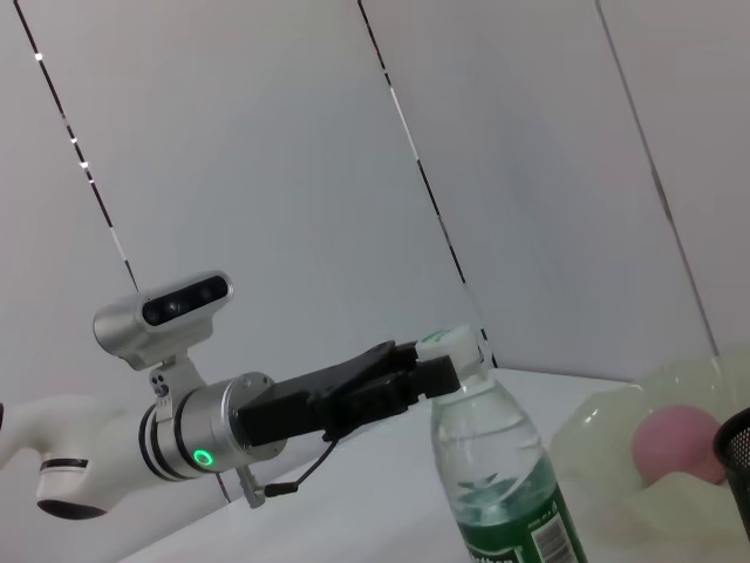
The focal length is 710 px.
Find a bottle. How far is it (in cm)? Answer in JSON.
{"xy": [511, 515], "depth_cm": 37.3}
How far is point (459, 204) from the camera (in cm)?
92.2
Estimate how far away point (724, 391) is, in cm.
55.8
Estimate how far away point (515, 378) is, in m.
0.929
